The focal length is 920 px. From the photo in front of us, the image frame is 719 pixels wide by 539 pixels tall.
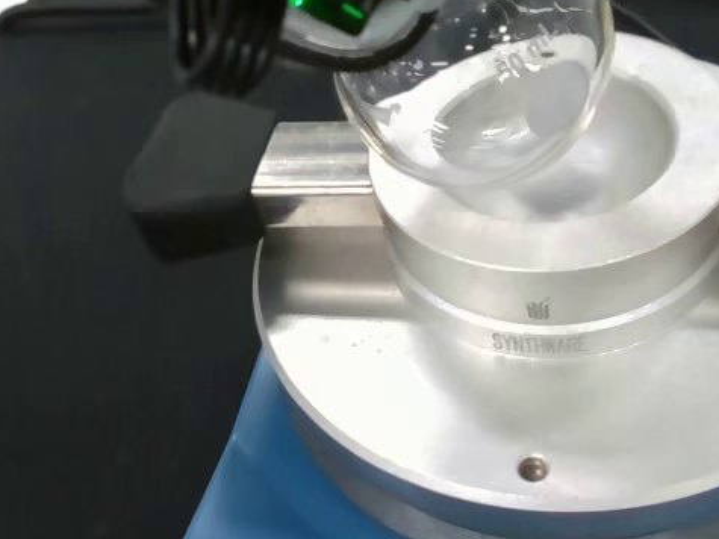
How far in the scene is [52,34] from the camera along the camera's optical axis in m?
0.494

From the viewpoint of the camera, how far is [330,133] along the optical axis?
0.215m

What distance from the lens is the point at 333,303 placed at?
211 millimetres

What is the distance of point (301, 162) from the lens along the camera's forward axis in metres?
0.210

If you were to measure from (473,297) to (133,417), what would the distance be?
0.170m

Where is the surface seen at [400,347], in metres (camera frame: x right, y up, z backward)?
(0.009, -0.017, -0.199)

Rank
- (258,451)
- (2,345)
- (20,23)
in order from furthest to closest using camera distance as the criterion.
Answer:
(20,23)
(2,345)
(258,451)

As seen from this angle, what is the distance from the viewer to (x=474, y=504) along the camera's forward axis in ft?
0.566

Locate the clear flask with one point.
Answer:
(485, 67)

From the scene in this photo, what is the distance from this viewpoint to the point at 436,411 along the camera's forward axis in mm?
187

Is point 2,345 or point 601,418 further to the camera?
point 2,345

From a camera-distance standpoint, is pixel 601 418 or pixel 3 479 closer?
pixel 601 418

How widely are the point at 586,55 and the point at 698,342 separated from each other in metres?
0.066

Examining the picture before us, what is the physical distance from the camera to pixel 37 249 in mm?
382

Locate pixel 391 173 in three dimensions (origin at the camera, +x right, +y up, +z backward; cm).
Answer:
(0.7, 2.0, -19.5)

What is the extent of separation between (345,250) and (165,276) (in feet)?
0.519

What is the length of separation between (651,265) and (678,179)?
19mm

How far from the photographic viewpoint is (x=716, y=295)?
0.190 m
